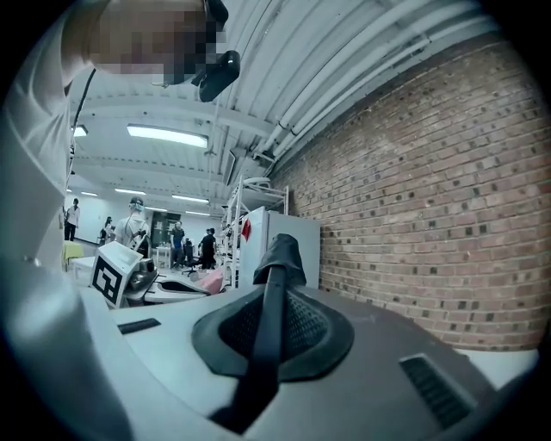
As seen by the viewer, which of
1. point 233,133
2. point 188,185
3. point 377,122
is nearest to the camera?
point 377,122

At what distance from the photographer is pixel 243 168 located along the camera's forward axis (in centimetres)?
233.3

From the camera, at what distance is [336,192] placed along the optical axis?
1.08 meters

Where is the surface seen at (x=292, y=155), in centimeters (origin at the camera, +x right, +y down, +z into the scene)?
(26.0, -97.7, 185.8)

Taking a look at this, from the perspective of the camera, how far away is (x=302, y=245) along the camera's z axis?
98.3 centimetres

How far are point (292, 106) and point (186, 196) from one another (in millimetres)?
4067

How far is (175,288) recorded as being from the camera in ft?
0.60

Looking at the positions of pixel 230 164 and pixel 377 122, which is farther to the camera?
pixel 230 164

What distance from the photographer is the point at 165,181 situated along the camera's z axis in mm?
3275

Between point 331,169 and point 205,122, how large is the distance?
195.0 cm

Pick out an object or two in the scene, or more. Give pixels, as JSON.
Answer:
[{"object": "umbrella", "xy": [279, 256]}]

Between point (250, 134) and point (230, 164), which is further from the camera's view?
point (230, 164)

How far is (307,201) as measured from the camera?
141.2 cm

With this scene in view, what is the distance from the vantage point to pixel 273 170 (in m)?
2.41

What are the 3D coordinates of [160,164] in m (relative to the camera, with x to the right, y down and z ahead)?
(-2.885, -1.402, 2.514)

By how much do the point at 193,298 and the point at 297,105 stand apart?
150.2 centimetres

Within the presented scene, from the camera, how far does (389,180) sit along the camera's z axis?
0.67 m

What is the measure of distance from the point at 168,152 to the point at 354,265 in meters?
3.65
